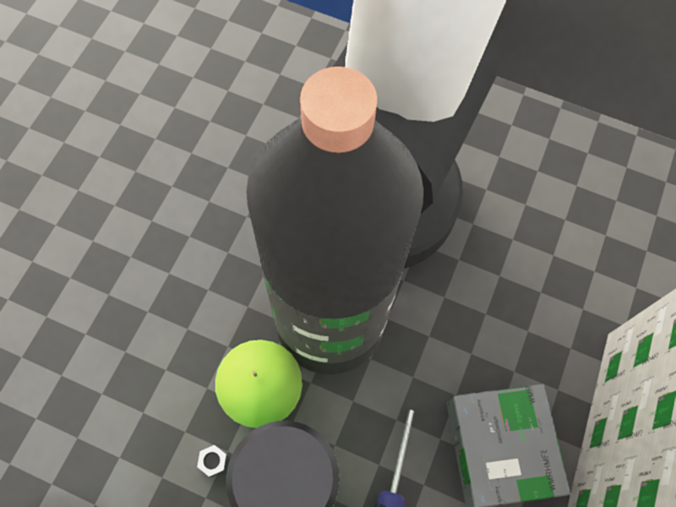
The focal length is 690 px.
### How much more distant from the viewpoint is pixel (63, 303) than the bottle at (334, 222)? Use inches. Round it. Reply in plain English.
10 inches, approximately.

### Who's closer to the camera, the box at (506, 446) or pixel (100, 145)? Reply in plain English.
The box at (506, 446) is closer to the camera.

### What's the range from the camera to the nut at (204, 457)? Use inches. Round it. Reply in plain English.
Maybe 20 inches.

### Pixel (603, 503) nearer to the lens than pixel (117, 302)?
Yep

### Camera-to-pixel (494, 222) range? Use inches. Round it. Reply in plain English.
Looks like 23 inches.

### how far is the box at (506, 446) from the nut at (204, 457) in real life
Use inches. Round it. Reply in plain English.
Approximately 9 inches.

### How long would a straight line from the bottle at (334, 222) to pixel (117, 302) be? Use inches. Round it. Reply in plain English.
12 inches

